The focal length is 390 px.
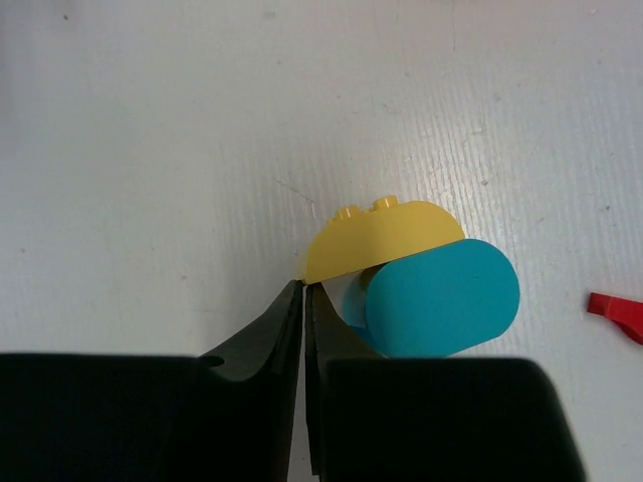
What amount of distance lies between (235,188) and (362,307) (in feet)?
0.337

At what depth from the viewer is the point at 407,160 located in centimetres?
19.0

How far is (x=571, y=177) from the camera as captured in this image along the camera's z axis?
0.178 m

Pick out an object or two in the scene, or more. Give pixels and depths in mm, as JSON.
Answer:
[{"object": "yellow rounded lego", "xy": [387, 239], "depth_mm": 140}, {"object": "teal rounded lego", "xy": [442, 296], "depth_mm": 139}]

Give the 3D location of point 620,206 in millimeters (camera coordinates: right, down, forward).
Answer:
(134, -18, 174)

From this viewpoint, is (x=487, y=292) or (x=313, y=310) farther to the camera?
(x=487, y=292)

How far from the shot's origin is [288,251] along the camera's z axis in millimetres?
199

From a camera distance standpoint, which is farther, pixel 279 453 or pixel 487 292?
pixel 487 292

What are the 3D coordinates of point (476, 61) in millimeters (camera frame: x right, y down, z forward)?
(74, -88, 185)

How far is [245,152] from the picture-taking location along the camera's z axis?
20.4 centimetres

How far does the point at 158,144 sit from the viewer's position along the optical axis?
21.2 centimetres

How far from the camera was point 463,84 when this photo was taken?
7.34 inches

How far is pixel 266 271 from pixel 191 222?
49 millimetres

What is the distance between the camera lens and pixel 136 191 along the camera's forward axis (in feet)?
0.703

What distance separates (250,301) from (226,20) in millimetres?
149

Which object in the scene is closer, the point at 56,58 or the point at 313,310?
the point at 313,310

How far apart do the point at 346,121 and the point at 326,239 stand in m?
0.084

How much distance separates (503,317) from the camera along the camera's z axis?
0.142m
